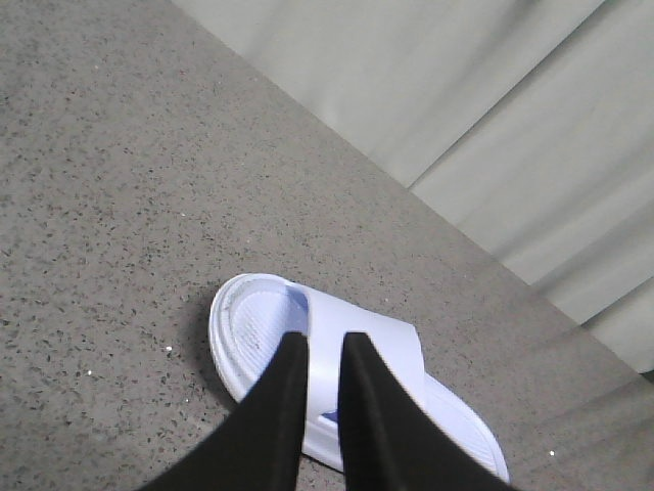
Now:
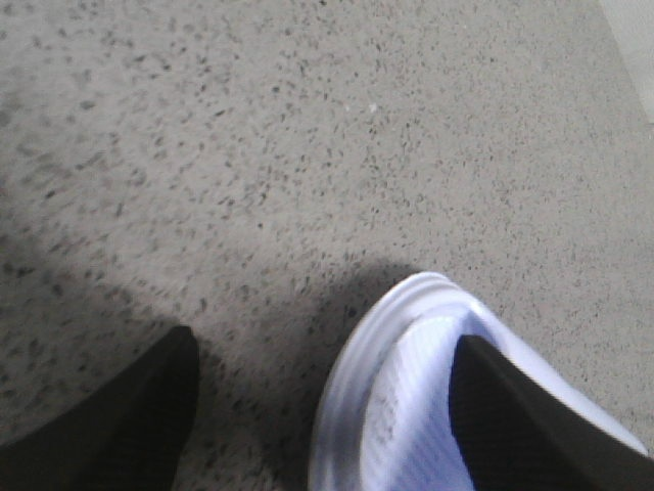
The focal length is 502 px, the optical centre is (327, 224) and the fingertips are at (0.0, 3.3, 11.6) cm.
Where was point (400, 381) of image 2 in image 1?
[254, 321]
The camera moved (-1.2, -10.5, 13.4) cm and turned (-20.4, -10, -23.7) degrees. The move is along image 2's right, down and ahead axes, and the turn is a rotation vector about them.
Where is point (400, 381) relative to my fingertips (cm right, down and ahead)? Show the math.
In image 1: (254, 321)
Lens distortion: small
With the camera's turn undone = (254, 321) rotated by (20.4, 10, 23.7) degrees = (345, 126)
Disparity in y = 126 − 381 = -255 px
Pixels from centre = 126 − 224 = -98 px
Depth = (focal length × move down − pixels from centre × move ahead) ÷ disparity = (502 × (-10.5) − (-98) × 13.4) ÷ (-255) = (-5271 − (-1313.2)) ÷ (-255) = -3957.8 ÷ (-255) = 15.5 cm
Right of the camera = (x − centre x) × depth ÷ focal length = (400 − 327) × 15.5 ÷ 502 = 2.3 cm
Down from the camera = (y − centre y) × depth ÷ focal length = (381 − 224) × 15.5 ÷ 502 = 4.8 cm
From the fingertips = (right, down, depth) − fingertips = (2.3, 4.8, 15.5) − (0.0, 3.3, 11.6) = (2.3, 1.5, 3.9) cm
Would closing now pinch that exact spot? no
